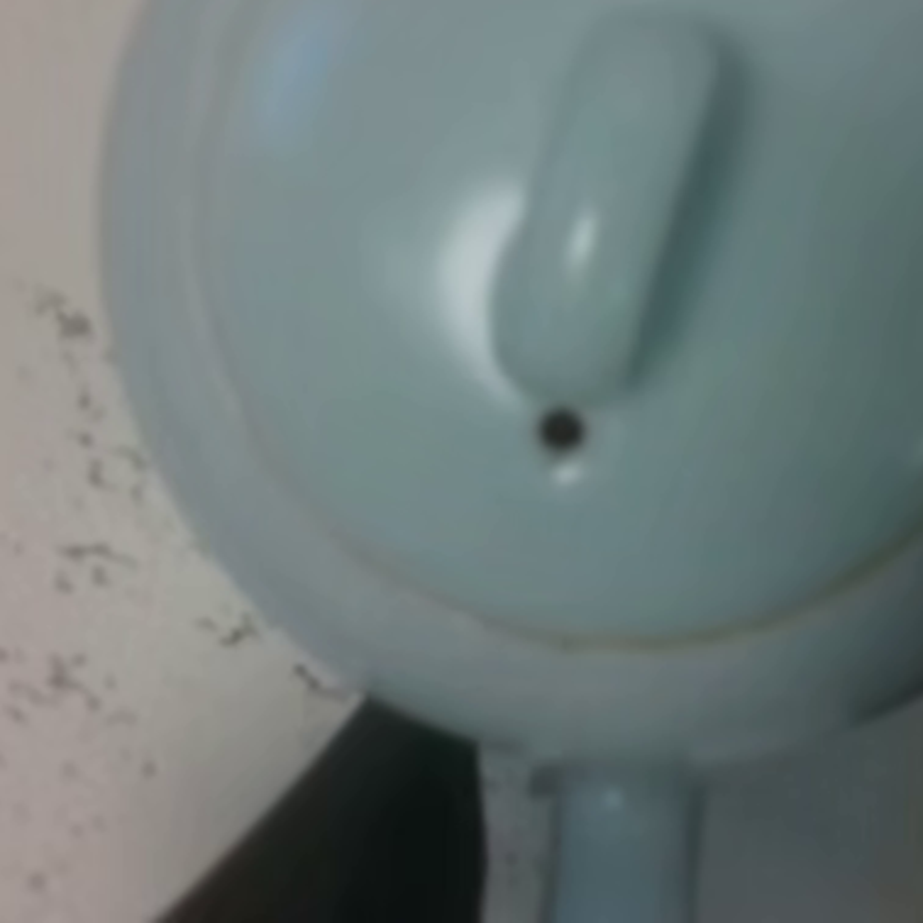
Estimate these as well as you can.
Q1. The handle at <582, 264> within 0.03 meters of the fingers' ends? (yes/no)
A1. No

